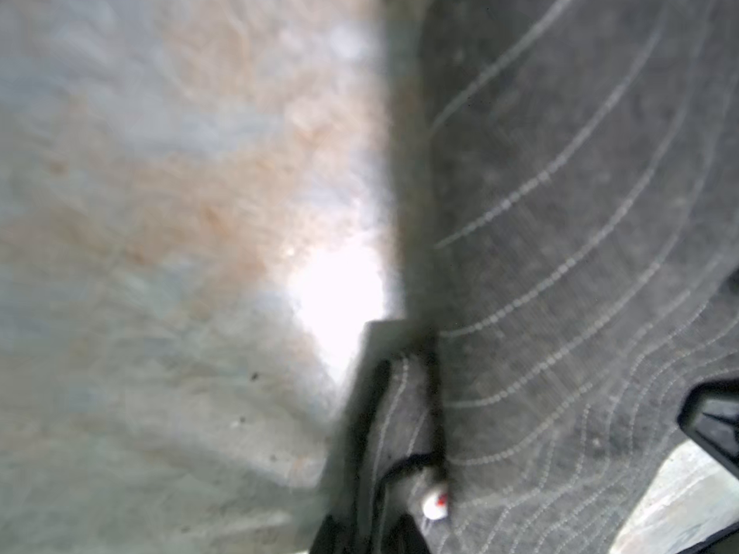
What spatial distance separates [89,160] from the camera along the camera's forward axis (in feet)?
0.142

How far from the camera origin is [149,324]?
5.3cm

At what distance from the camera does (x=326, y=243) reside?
2.26 inches

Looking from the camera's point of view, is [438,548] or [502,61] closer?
[502,61]

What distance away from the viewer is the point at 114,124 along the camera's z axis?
0.043 metres

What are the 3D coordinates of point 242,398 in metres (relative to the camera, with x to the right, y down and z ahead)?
(-0.021, 0.019, 0.065)

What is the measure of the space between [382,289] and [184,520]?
5.6 cm

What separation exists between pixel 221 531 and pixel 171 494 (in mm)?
16

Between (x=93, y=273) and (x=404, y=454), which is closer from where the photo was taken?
(x=93, y=273)

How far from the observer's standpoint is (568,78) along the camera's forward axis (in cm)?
5.0

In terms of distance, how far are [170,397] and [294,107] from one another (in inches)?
1.72

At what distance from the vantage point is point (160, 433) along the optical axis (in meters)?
0.061

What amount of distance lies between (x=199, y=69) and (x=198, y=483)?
63 mm

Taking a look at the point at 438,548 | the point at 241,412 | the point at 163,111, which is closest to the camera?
the point at 163,111

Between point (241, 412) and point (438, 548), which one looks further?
point (438, 548)

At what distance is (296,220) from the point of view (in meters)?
0.055

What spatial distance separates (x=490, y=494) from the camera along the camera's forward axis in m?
0.090

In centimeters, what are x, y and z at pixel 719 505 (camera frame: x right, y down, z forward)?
(23.1, 14.1, 25.5)

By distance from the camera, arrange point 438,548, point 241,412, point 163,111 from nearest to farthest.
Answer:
point 163,111 → point 241,412 → point 438,548

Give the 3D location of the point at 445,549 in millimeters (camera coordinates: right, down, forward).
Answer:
(20, 69, 102)

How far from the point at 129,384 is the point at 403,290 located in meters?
0.044

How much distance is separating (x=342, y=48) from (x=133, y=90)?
0.076 feet

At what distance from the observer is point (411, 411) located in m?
0.077
